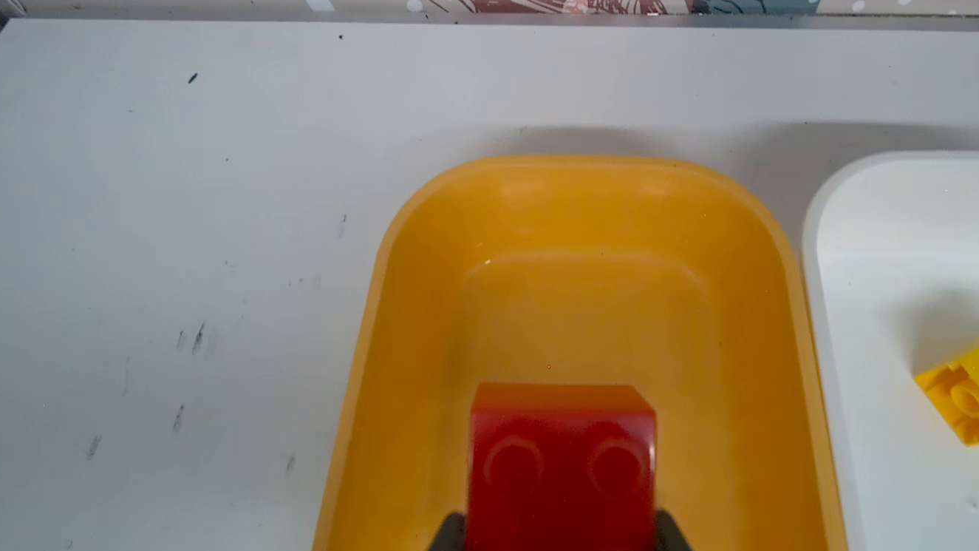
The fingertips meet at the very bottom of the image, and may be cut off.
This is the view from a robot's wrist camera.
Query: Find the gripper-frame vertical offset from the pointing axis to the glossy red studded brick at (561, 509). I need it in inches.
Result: 0.8 inches up
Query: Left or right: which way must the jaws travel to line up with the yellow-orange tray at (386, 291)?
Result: left
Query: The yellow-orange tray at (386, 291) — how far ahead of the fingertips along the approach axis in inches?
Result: ~4.1 inches
